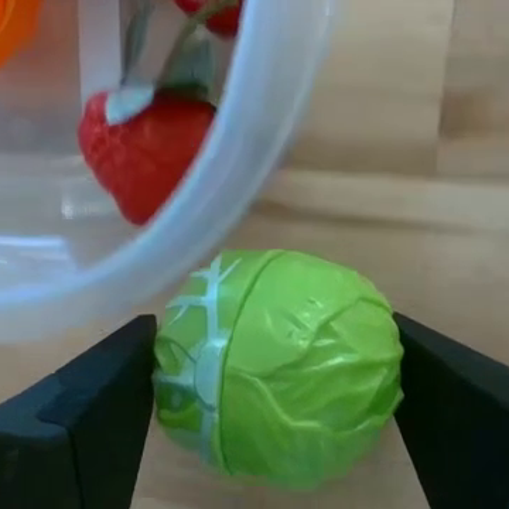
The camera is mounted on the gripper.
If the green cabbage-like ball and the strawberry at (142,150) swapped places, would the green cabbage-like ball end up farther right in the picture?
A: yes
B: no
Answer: B
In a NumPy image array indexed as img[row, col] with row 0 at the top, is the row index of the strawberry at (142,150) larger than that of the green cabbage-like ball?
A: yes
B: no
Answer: B
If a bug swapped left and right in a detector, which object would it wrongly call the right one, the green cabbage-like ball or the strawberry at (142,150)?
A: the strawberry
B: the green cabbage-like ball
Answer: A
